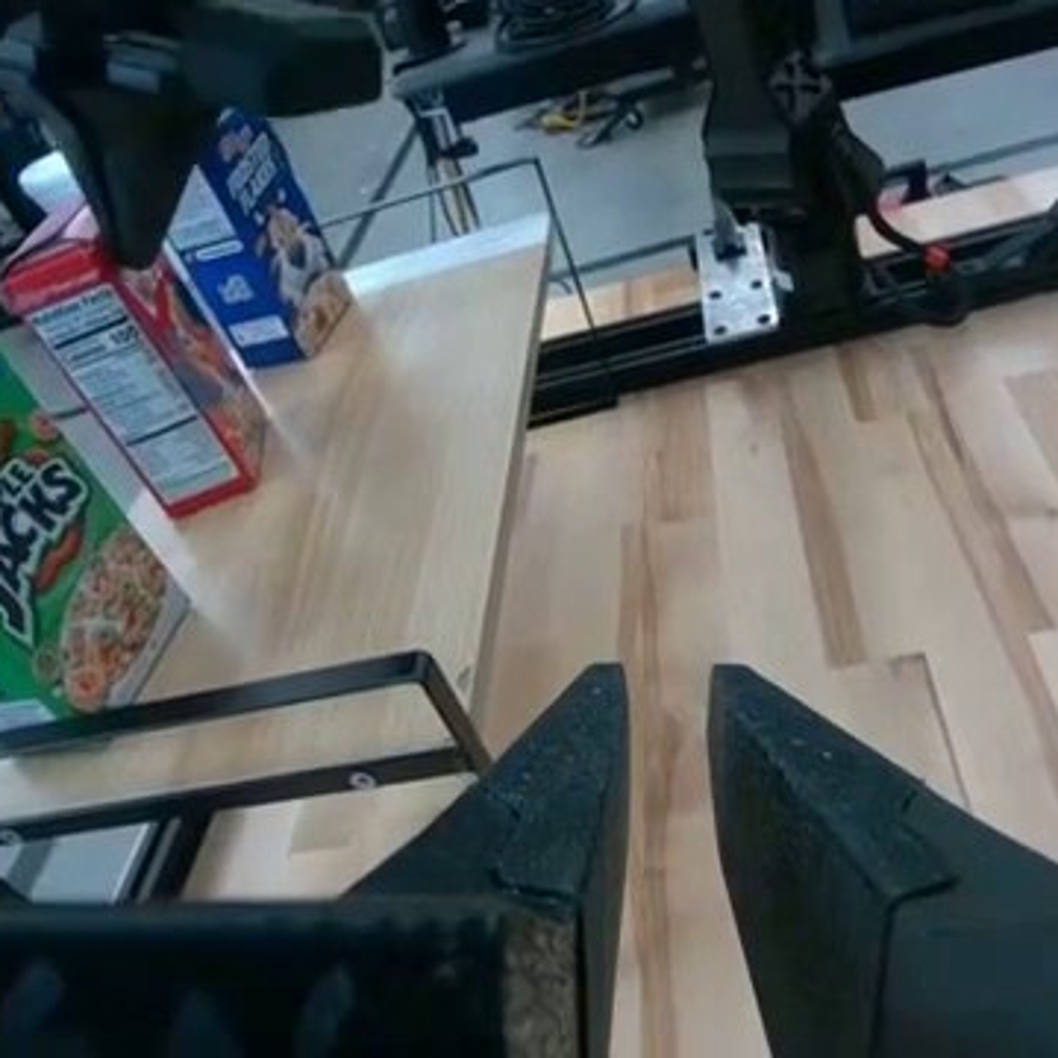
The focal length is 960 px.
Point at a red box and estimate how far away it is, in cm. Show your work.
Location: (151, 368)
Edges: (42, 223), (244, 490)
Size in the image = sqrt((244 - 42)**2 + (490 - 223)**2) = 335 px
Physical size ~ 13.0 cm
Depth = focal length * physical size / size in the image = 960 * 13.0 / 335 = 37.3 cm
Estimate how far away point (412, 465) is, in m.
0.399
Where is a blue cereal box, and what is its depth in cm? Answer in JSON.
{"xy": [251, 251], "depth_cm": 47.7}
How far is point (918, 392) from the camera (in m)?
0.572
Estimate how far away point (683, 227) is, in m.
2.869
